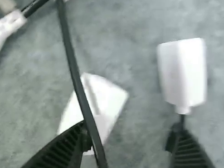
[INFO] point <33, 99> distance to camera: 5.7 inches
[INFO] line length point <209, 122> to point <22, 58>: 6.5 inches
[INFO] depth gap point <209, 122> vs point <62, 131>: 1.5 inches
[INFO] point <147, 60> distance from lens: 6.5 inches
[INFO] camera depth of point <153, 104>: 6.7 inches
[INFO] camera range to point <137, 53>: 6.4 inches
